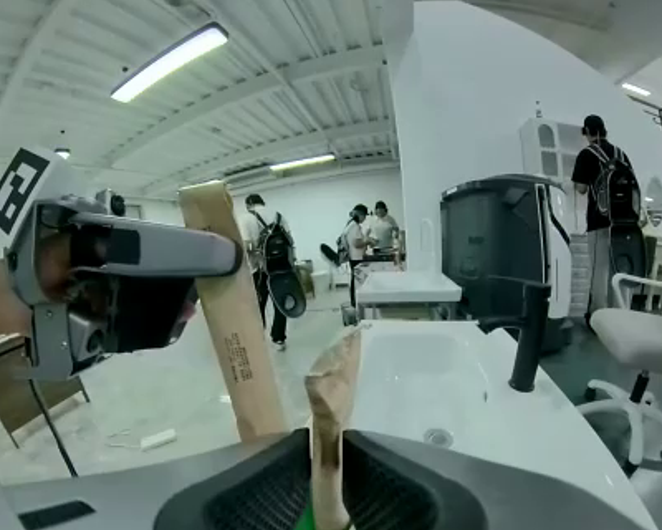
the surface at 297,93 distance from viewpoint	2.8 m
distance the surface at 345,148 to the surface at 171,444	4.9 m
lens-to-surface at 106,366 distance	2.3 m
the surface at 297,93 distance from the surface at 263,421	3.5 m
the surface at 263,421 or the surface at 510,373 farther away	The surface at 510,373
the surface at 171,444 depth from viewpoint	1.3 m
